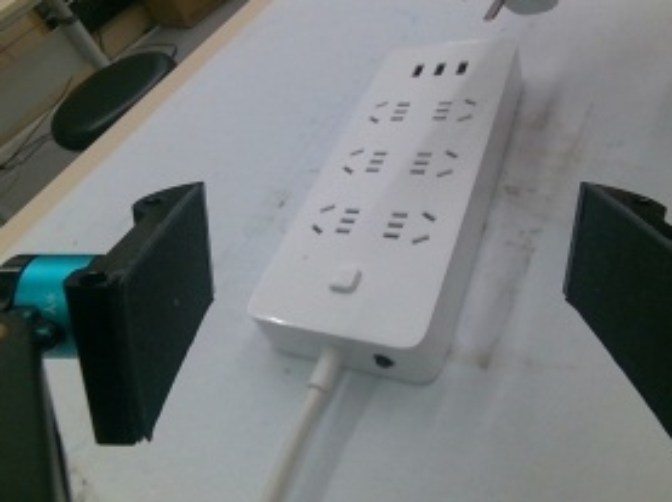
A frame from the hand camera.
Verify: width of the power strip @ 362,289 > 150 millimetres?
No.
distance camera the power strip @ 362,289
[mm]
Approximately 222 millimetres.
